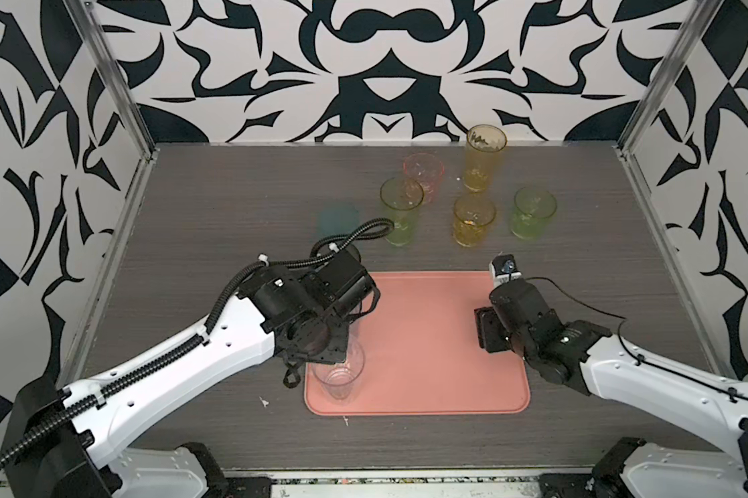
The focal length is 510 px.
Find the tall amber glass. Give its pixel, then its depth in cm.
(483, 158), 111.8 cm
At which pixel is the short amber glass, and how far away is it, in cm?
(471, 219), 107.8 cm
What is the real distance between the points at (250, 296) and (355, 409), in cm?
42.2
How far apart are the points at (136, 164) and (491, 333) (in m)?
0.958
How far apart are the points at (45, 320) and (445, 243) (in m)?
0.769
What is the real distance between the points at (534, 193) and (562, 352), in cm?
48.6
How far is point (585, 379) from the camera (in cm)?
60.4
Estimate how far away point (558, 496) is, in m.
0.755
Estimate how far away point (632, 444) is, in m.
0.677
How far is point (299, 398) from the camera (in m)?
0.851
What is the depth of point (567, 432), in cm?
82.6
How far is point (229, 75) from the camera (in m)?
1.145
